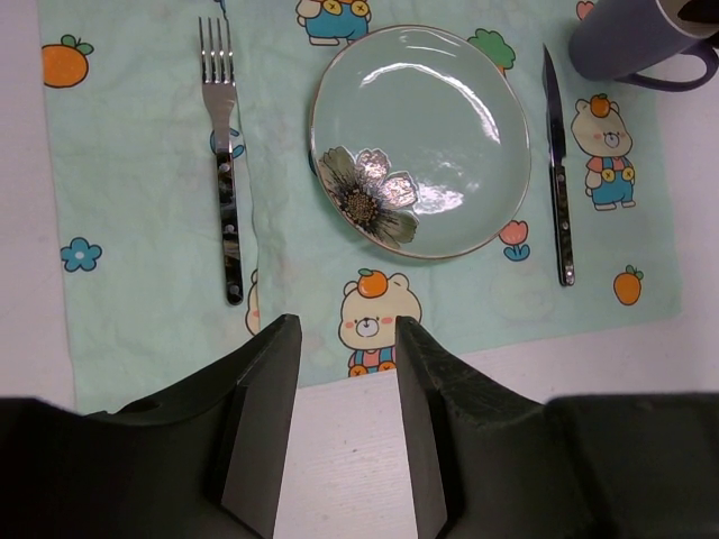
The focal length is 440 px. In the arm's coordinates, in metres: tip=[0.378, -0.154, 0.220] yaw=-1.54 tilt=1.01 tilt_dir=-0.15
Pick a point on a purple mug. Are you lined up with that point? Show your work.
Purple mug: at (625, 36)
Spot straight below the gripper: (283, 321)
Offset right in the image ≈ 0.283 m
Offset up in the image ≈ 0.244 m
Image right, in the arm's axes = (cos(yaw), sin(yaw)) = (cos(-1.54), sin(-1.54)) = (0.031, -1.000)
Image up, in the arm's axes = (-sin(yaw), cos(yaw)) = (1.000, 0.031)
Move = offset right × image right + offset up × image up = 0.283 × (0.031, -1.000) + 0.244 × (1.000, 0.031) = (0.253, -0.275) m
New position = tip + move = (0.378, -0.154) + (0.253, -0.275) = (0.631, -0.429) m
Length of the move = √(0.253² + (-0.275)²) = 0.374 m
Lined up (within 0.02 m)? 0.374 ≥ 0.02, so no
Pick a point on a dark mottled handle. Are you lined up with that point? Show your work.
Dark mottled handle: at (226, 171)
Spot straight below the gripper: (283, 321)
Offset right in the image ≈ -0.045 m
Offset up in the image ≈ 0.113 m
Image right, in the arm's axes = (cos(yaw), sin(yaw)) = (cos(-1.54), sin(-1.54)) = (0.031, -1.000)
Image up, in the arm's axes = (-sin(yaw), cos(yaw)) = (1.000, 0.031)
Move = offset right × image right + offset up × image up = -0.045 × (0.031, -1.000) + 0.113 × (1.000, 0.031) = (0.112, 0.049) m
New position = tip + move = (0.378, -0.154) + (0.112, 0.049) = (0.490, -0.105) m
Length of the move = √(0.112² + 0.049²) = 0.122 m
Lined up (within 0.02 m)? 0.122 ≥ 0.02, so no
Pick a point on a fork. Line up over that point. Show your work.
Fork: at (218, 70)
Spot straight below the gripper: (283, 321)
Offset right in the image ≈ -0.053 m
Offset up in the image ≈ 0.194 m
Image right, in the arm's axes = (cos(yaw), sin(yaw)) = (cos(-1.54), sin(-1.54)) = (0.031, -1.000)
Image up, in the arm's axes = (-sin(yaw), cos(yaw)) = (1.000, 0.031)
Move = offset right × image right + offset up × image up = -0.053 × (0.031, -1.000) + 0.194 × (1.000, 0.031) = (0.192, 0.059) m
New position = tip + move = (0.378, -0.154) + (0.192, 0.059) = (0.570, -0.095) m
Length of the move = √(0.192² + 0.059²) = 0.201 m
Lined up already (within 0.02 m)? 0.201 ≥ 0.02, so no
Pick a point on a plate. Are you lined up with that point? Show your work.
Plate: at (420, 137)
Spot straight below the gripper: (283, 321)
Offset right in the image ≈ 0.116 m
Offset up in the image ≈ 0.159 m
Image right, in the arm's axes = (cos(yaw), sin(yaw)) = (cos(-1.54), sin(-1.54)) = (0.031, -1.000)
Image up, in the arm's axes = (-sin(yaw), cos(yaw)) = (1.000, 0.031)
Move = offset right × image right + offset up × image up = 0.116 × (0.031, -1.000) + 0.159 × (1.000, 0.031) = (0.163, -0.111) m
New position = tip + move = (0.378, -0.154) + (0.163, -0.111) = (0.541, -0.265) m
Length of the move = √(0.163² + (-0.111)²) = 0.197 m
Lined up (within 0.02 m)? 0.197 ≥ 0.02, so no
